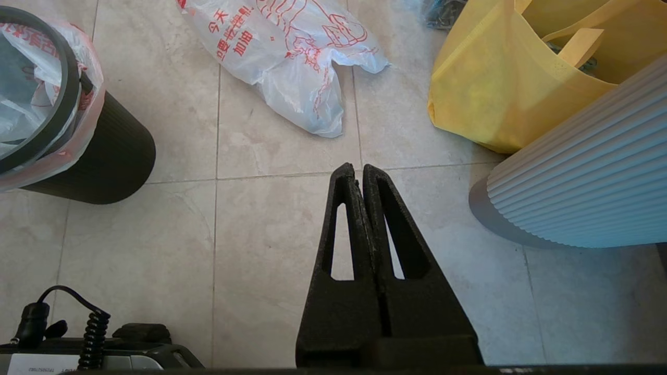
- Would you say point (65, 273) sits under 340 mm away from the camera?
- no
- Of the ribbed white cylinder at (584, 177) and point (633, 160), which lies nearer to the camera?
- point (633, 160)
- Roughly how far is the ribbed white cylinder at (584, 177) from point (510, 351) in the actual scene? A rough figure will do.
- 383 mm
